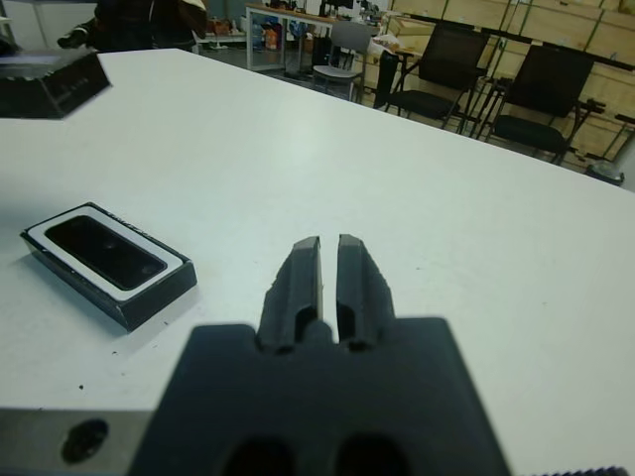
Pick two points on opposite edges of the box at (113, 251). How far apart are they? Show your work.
Real size ≈ 5.3 cm
Edge pixels: (81, 293), (133, 226)
Size in pixels = √((133 − 81)² + (293 − 226)²) = 85 px
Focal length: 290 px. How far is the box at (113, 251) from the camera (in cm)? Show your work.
Distance from the camera = focal length × real size / size in pixels = 290 × 5.3 / 85 = 18.1 cm
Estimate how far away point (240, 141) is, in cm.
39.5
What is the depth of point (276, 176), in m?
0.34
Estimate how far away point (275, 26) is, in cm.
345.8
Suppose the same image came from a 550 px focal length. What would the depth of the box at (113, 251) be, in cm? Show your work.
Distance from the camera = focal length × real size / size in pixels = 550 × 5.3 / 85 = 34.3 cm
